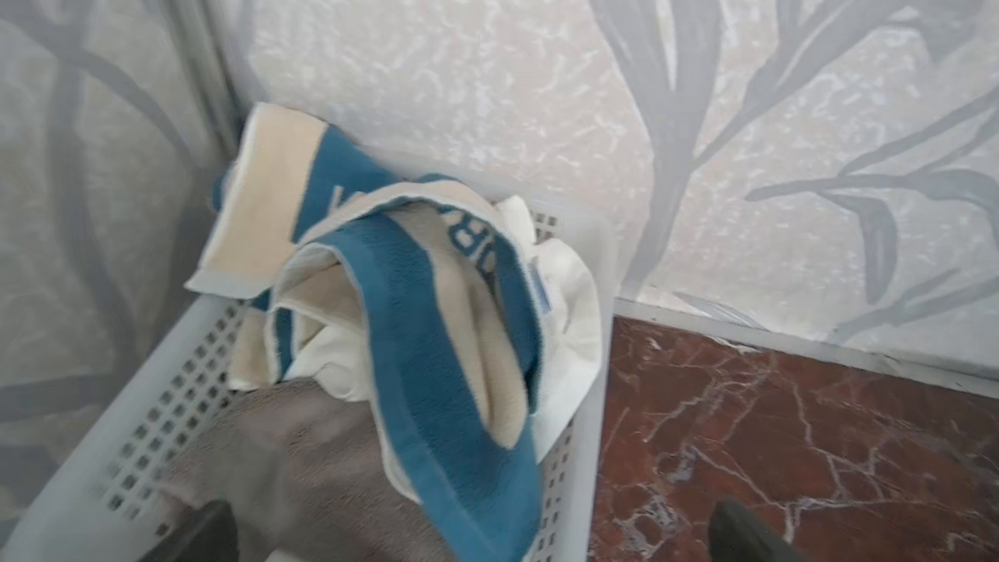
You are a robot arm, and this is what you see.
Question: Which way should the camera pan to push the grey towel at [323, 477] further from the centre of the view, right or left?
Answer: Right

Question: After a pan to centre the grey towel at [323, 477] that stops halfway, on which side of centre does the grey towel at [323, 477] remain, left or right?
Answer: Left

